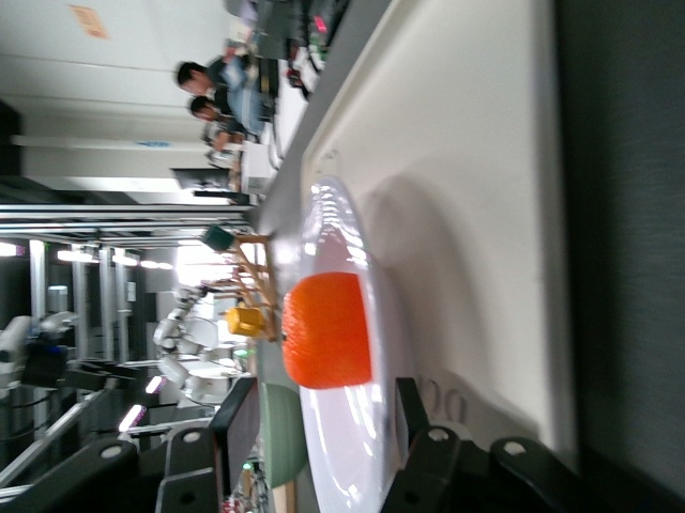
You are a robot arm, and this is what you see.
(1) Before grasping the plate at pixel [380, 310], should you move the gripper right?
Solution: Yes
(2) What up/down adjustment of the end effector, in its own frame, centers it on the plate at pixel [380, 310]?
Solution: Up: 38 millimetres
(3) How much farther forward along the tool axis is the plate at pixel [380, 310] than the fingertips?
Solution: 6 millimetres
